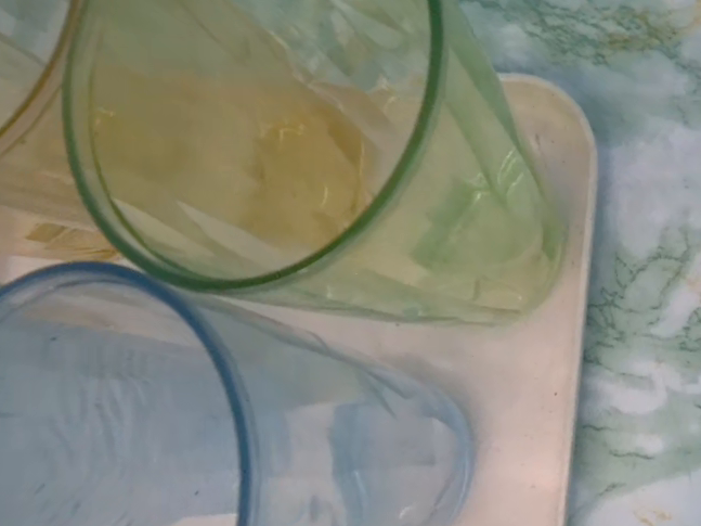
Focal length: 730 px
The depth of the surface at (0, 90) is 9.9 in.
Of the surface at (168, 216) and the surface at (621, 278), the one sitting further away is the surface at (621, 278).
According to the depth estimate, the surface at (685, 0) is 10.3 in from the camera.
